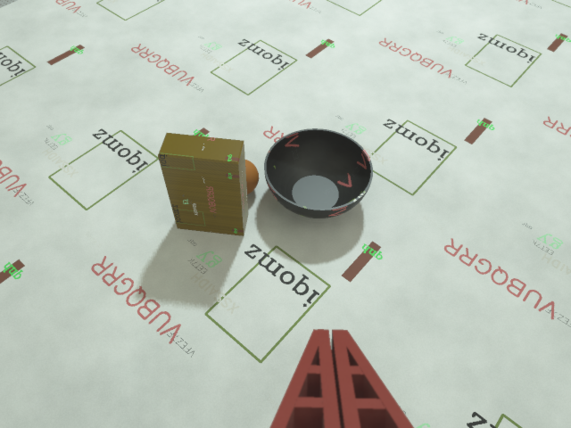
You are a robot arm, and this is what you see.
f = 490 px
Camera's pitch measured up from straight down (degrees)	36
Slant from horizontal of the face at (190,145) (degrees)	0
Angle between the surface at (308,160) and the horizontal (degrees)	44
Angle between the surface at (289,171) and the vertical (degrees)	48
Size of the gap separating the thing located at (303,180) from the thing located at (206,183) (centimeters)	1.6
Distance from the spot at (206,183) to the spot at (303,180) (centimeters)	10.3
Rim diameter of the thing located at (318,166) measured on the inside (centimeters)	7.9
